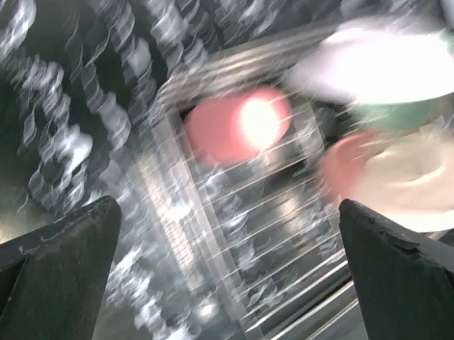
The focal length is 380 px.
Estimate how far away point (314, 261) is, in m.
0.537
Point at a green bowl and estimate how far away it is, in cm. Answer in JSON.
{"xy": [395, 117], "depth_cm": 50.9}
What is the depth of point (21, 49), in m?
0.380
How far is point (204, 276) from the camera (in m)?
0.462
